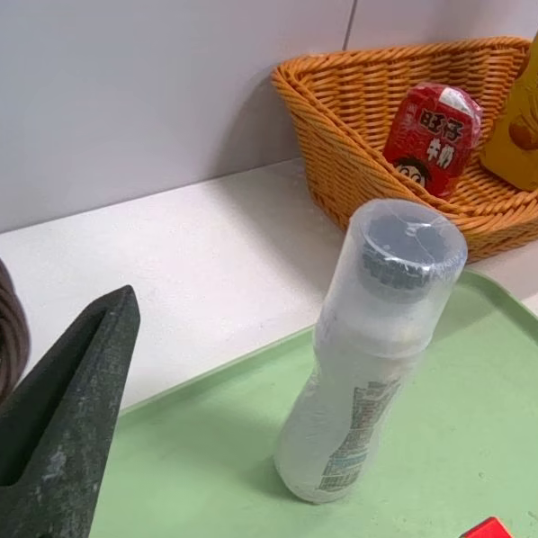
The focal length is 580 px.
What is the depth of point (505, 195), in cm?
48.6
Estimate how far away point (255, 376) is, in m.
0.320
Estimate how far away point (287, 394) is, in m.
0.317
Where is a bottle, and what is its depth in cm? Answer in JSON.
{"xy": [361, 377], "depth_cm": 20.4}
